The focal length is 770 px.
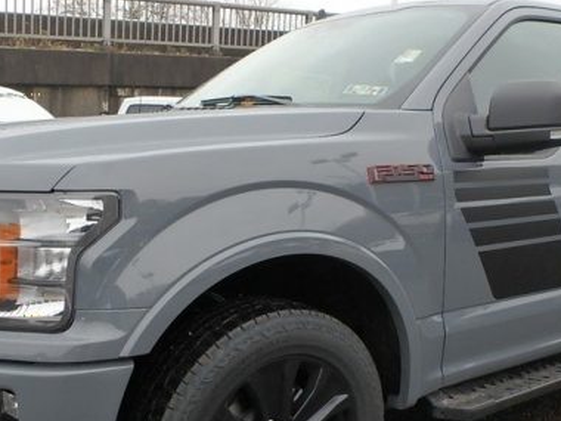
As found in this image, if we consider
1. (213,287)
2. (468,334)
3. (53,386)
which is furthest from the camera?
(468,334)

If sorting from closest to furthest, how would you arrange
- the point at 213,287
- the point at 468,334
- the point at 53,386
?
the point at 53,386 < the point at 213,287 < the point at 468,334

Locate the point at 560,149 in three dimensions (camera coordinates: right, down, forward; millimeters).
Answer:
(1156, -249, 3122)

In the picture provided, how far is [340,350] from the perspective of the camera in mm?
2365

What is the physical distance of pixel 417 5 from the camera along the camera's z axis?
11.5ft

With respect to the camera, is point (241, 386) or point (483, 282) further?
point (483, 282)

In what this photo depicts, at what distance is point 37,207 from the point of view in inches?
79.4

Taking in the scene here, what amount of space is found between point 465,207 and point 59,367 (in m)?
1.51

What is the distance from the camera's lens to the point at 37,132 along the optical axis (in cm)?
226

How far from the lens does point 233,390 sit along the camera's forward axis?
2.17 meters

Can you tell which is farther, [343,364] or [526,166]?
[526,166]

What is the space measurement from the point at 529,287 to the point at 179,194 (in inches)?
61.6

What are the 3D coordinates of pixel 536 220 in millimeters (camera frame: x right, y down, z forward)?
(1012, 41, 2979)

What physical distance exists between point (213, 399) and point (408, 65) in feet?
5.06

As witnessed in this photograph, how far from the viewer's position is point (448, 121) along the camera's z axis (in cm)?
275

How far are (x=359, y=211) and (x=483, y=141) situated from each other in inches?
23.3

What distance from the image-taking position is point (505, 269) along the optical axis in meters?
2.88

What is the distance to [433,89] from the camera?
9.19 ft

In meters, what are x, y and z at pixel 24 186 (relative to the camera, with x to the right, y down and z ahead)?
(-0.66, -0.06, 2.02)

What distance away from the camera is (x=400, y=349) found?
103 inches

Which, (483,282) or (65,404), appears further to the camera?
(483,282)

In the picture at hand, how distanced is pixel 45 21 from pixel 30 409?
611 inches

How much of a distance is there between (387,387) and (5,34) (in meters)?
14.9
